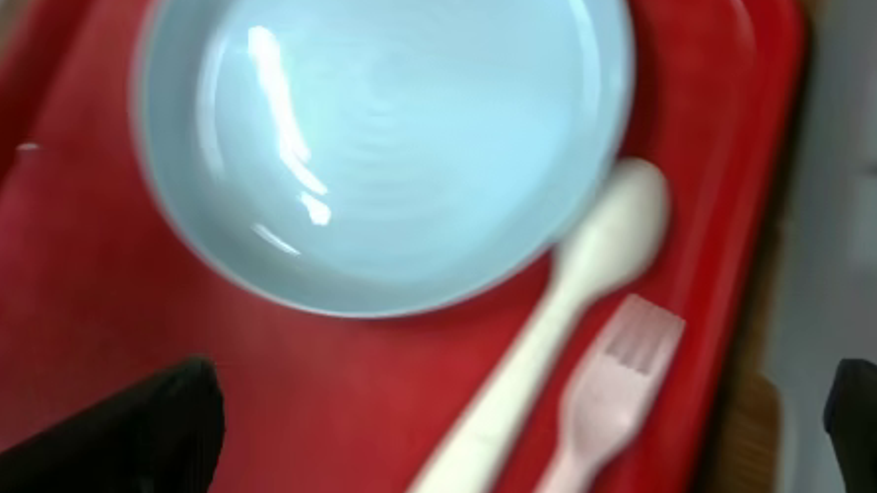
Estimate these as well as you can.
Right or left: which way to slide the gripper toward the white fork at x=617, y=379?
right
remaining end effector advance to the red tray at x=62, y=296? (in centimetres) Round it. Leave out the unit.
13
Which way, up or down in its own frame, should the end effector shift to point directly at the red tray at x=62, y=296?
down
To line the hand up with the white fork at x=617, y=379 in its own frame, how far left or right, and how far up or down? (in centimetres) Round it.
right: 3 / down: 9
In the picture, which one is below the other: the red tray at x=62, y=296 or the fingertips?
the fingertips
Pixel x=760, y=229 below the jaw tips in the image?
no
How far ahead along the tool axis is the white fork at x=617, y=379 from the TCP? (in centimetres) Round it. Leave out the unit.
9
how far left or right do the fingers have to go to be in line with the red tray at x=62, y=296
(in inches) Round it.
left: 7
